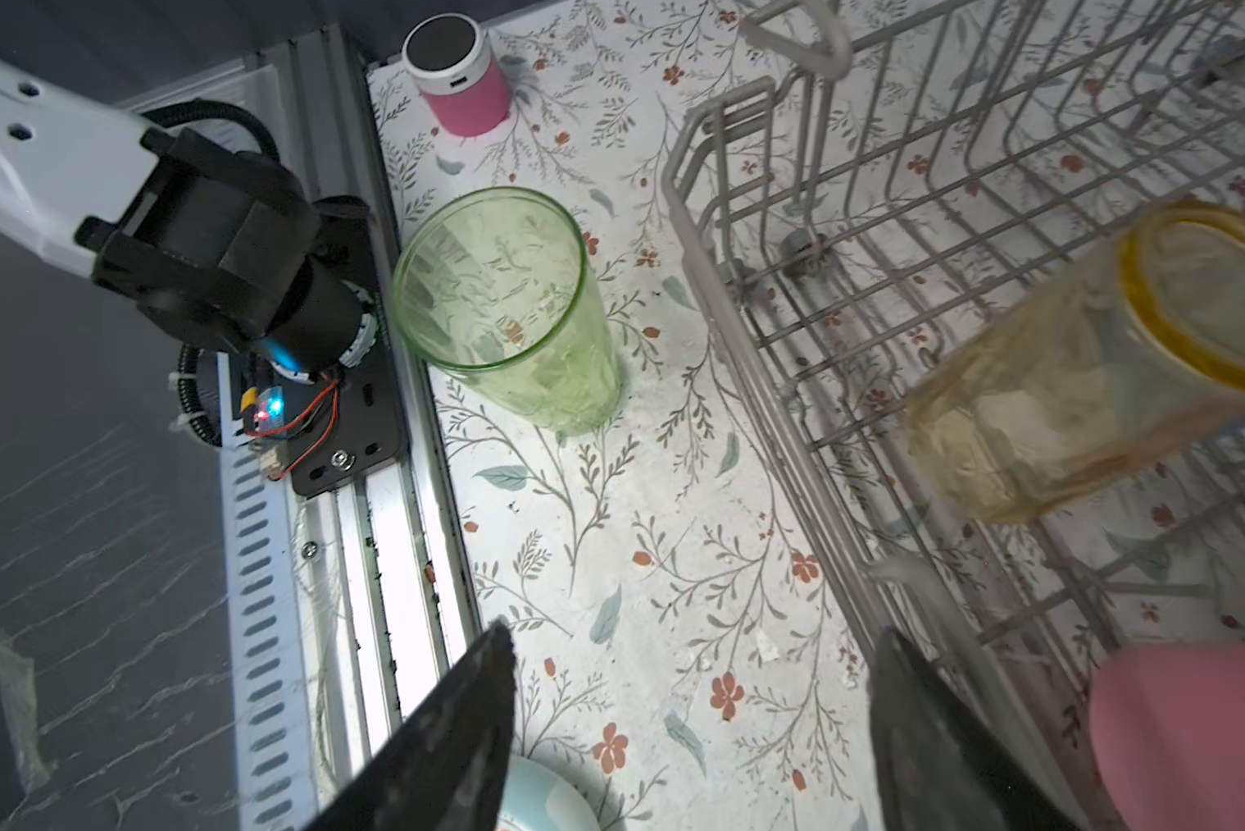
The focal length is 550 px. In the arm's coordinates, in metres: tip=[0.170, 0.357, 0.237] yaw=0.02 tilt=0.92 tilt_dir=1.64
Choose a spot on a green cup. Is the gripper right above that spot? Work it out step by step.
Green cup: at (537, 367)
Where the gripper would land: (713, 638)
Offset right in the picture ≈ -0.068 m
Offset up in the picture ≈ 0.096 m
Picture right, in the arm's axes = (cos(yaw), sin(yaw)) = (cos(0.02), sin(0.02)) = (1.000, 0.020)
Picture up, in the arm's axes = (-sin(yaw), cos(yaw)) = (-0.020, 1.000)
Move = offset right * picture right + offset up * picture up = -0.068 * (1.000, 0.020) + 0.096 * (-0.020, 1.000) = (-0.070, 0.095) m
New position = tip + move = (0.170, 0.357) + (-0.070, 0.095) = (0.100, 0.452) m
Distance to move = sqrt((-0.070)^2 + 0.095^2) = 0.118 m
Lined up (within 0.02 m)? 0.118 >= 0.02, so no
